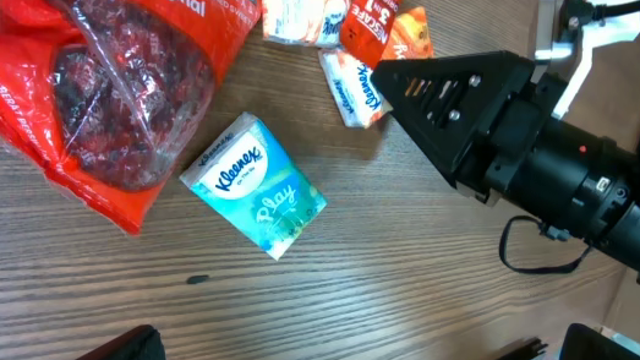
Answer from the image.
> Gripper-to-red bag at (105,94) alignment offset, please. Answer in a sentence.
In its own frame, the gripper should go toward the red bag at (105,94) by 3.7 in to the left and 1.8 in up.
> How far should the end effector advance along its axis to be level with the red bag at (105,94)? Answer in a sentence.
The forward offset of the red bag at (105,94) from the gripper's fingertips along the tool axis is 3.1 in.
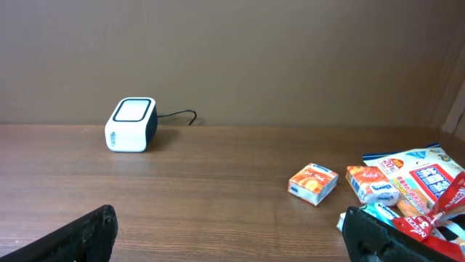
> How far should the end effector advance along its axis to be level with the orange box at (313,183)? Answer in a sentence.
The forward offset of the orange box at (313,183) from the gripper's fingertips along the tool axis is 9.0 in.
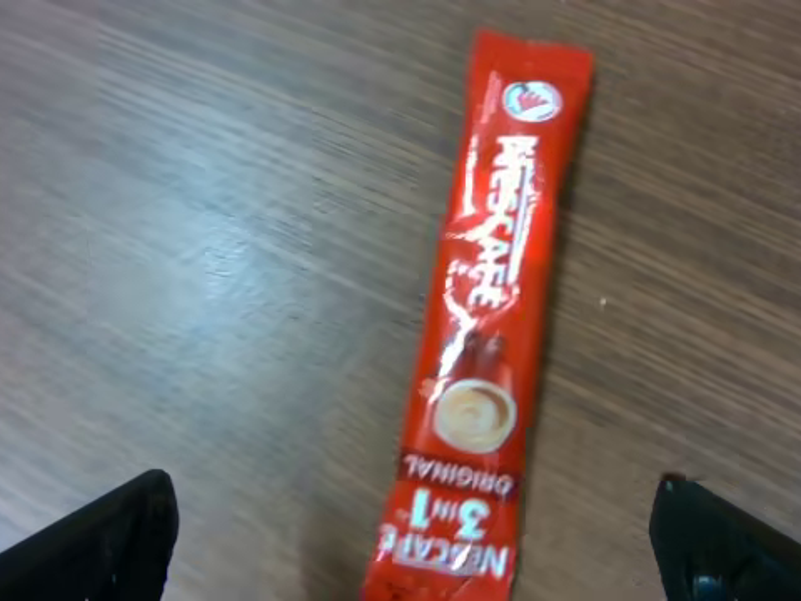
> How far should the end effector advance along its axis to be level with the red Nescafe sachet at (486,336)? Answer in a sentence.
The forward offset of the red Nescafe sachet at (486,336) from the gripper's fingertips along the tool axis is 1.8 in.
